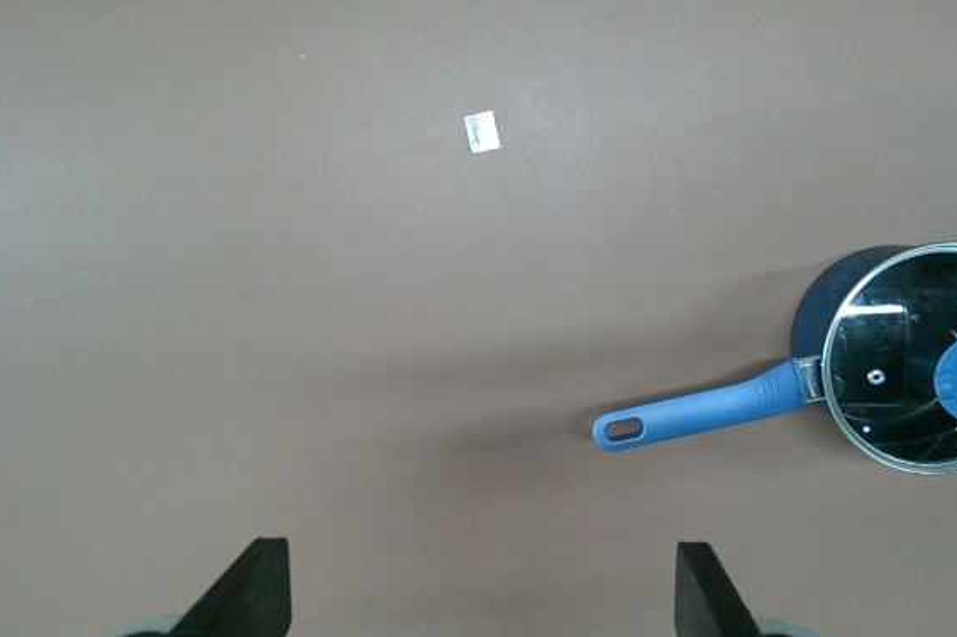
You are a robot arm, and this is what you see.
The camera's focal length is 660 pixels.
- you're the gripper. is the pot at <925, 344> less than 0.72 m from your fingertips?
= yes
